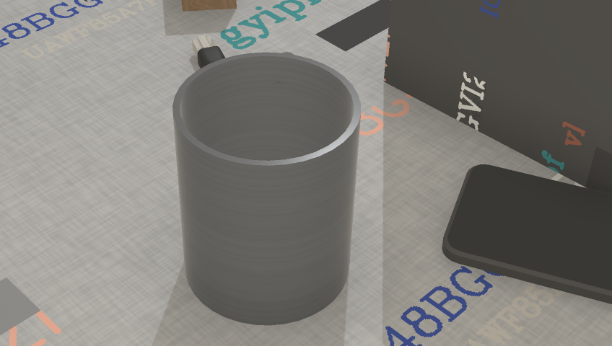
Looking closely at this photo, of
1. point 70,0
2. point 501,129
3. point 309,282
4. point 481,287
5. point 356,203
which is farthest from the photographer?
point 70,0

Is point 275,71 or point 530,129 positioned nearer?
point 275,71

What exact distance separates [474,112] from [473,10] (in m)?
0.062

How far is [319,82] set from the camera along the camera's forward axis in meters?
0.443

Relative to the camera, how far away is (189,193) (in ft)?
1.370

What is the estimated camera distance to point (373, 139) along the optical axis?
1.803 ft

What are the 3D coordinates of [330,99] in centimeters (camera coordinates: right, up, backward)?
(1.1, 3.2, -44.3)

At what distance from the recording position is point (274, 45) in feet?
2.027

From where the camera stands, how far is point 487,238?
0.481m

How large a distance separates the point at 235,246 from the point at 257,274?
1.7cm

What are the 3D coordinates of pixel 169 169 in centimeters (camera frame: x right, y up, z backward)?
(-7.1, 0.2, -52.6)

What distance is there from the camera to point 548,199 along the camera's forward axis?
503 mm

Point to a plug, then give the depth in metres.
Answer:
(206,50), 0.588 metres

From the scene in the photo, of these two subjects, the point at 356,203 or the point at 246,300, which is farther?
the point at 356,203

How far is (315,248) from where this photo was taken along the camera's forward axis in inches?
16.71

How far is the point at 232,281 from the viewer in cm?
43.2

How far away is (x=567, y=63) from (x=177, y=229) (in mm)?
208

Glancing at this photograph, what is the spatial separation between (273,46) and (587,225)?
8.93 inches
